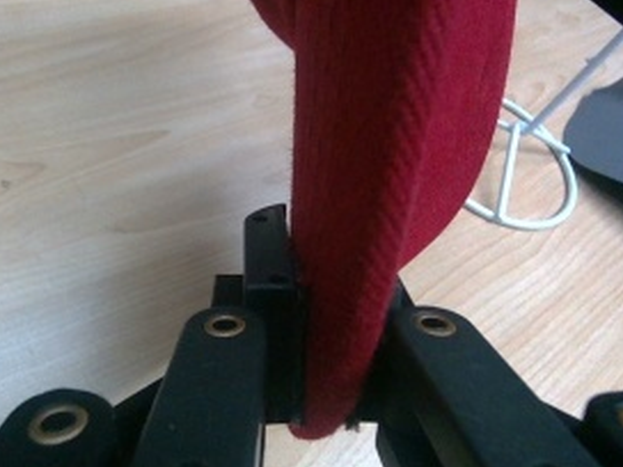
- Of the two, pixel (523,266) and the red brim at (388,152), which one is farther back?
- Pixel (523,266) is the more distant one.
- Of the two, pixel (264,355) and pixel (223,170), which one is farther back?
- Pixel (223,170) is the more distant one.
- Of the two, pixel (188,24) and pixel (117,374), which one is farther back?
- Pixel (188,24) is the more distant one.
- Of the two, pixel (182,220) and pixel (351,26), which one is farther back?
- Pixel (182,220) is the more distant one.
- How far is the red brim at (388,152) to pixel (117,374)?
- My estimate is 17.8cm.
